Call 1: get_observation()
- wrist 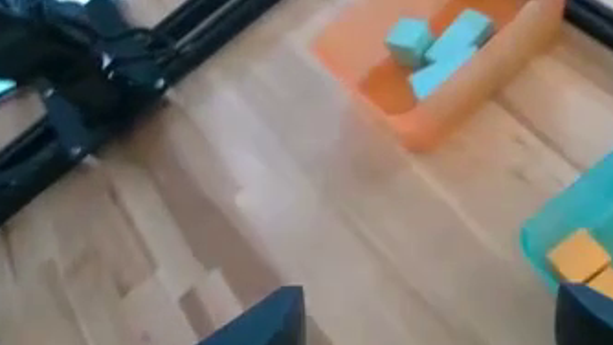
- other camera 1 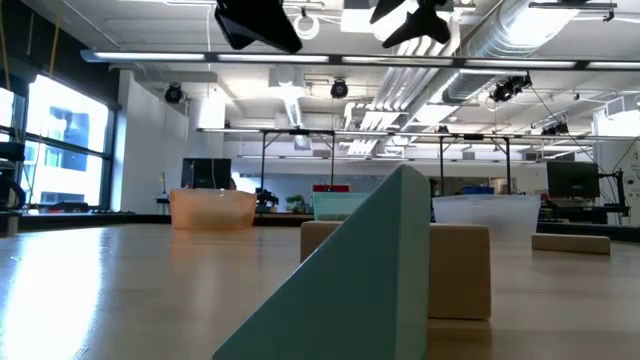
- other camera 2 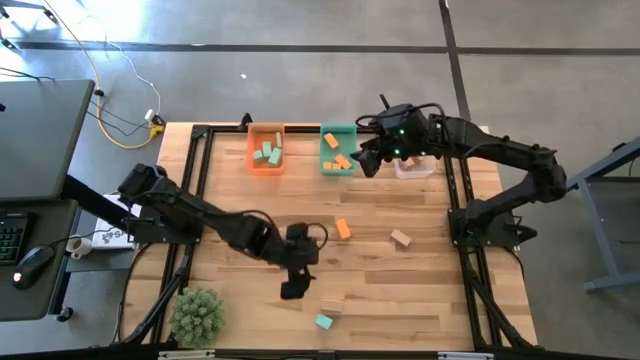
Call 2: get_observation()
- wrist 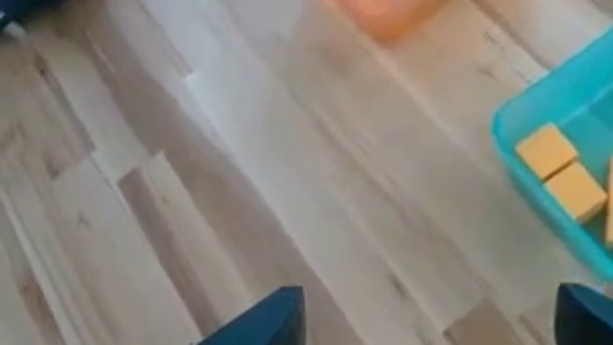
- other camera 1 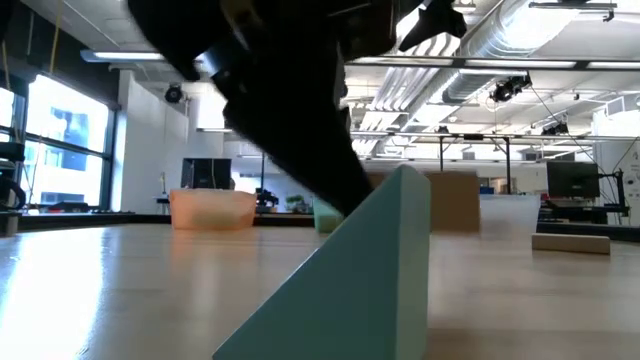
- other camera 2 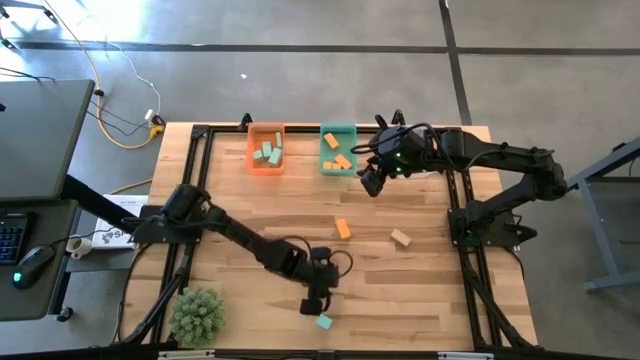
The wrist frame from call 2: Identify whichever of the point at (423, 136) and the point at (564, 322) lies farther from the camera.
the point at (423, 136)

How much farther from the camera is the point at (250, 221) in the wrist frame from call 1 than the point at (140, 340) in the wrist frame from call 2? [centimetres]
9.6 cm

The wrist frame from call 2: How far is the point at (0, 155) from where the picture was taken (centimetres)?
54.1 cm

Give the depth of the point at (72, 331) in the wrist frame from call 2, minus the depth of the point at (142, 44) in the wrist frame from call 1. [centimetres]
-20.5 cm

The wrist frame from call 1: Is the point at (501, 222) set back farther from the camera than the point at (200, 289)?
no

